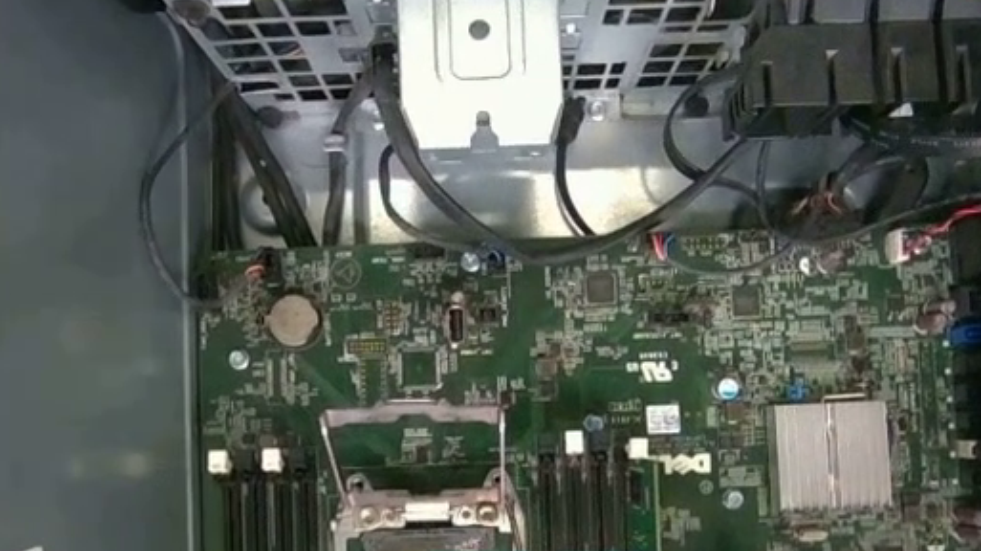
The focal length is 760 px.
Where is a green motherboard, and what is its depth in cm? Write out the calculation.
Pixel: (628, 374)
Edge pixels: (203, 488), (960, 491)
Span in pixels = sqrt((960 - 203)**2 + (491 - 488)**2) = 757 px
Real span ~ 30.1 cm
Distance = focal length * real span / span in pixels = 760 * 30.1 / 757 = 30.2 cm
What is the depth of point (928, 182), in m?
0.296
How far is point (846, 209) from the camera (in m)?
0.301
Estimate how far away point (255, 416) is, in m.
0.303
